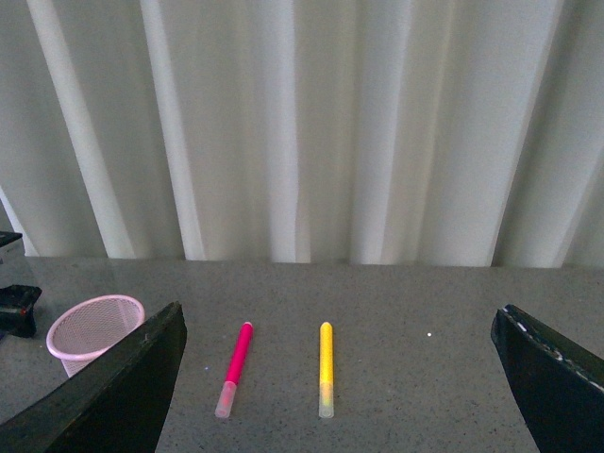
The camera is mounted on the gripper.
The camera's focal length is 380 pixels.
**Question:** Report the point-to-point distance between the pink cup at 92,328 and the spot at pixel 101,322. Answer in cm. Use a full sentence.
**Answer:** Taking depth into account, the pink cup at 92,328 and the spot at pixel 101,322 are 1.1 cm apart.

**Question:** How far back from the lens is the spot at pixel 187,201 in cm? Use a full sentence.
**Answer:** Along the camera's viewing axis, the spot at pixel 187,201 is 59.7 cm out.

**Question:** does the camera sit more than 100 cm from the pink cup at 92,328
Write 1 for yes and 0 for no.
**Answer:** 0

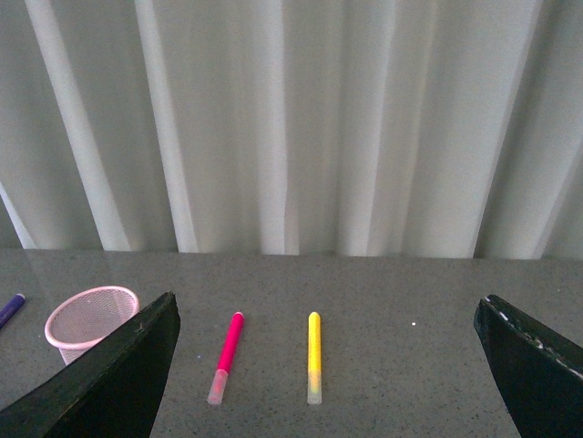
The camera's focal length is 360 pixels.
**Question:** Report the point-to-point distance between the pink pen at 226,354 and the cup at 89,319. Answer in cm. Use a full sentence.
**Answer:** Taking depth into account, the pink pen at 226,354 and the cup at 89,319 are 15.9 cm apart.

**Question:** How far back from the lens is the pink pen at 226,354 in cm? Use a full sentence.
**Answer:** Along the camera's viewing axis, the pink pen at 226,354 is 44.1 cm out.

**Question:** does the camera sit more than 4 cm from the spot at pixel 143,402
Write 1 for yes and 0 for no.
**Answer:** 1

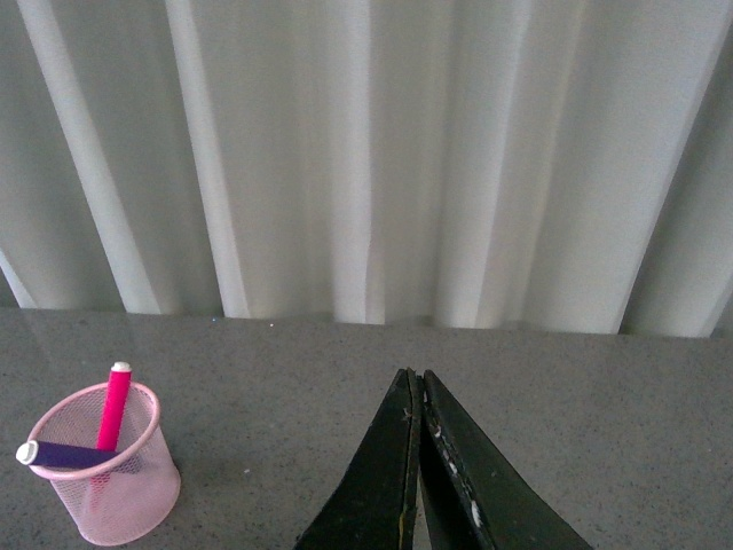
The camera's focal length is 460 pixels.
**Question:** Report the point-to-point distance between the spot at pixel 202,339 and the pink pen at 112,406. Answer in cm. Use a full sentence.
**Answer:** Taking depth into account, the spot at pixel 202,339 and the pink pen at 112,406 are 23.3 cm apart.

**Question:** How far back from the lens is the pink pen at 112,406 in cm? Use a full sentence.
**Answer:** Along the camera's viewing axis, the pink pen at 112,406 is 35.2 cm out.

**Question:** does the camera sit more than 60 cm from the purple pen at 72,457
Write 1 for yes and 0 for no.
**Answer:** 0

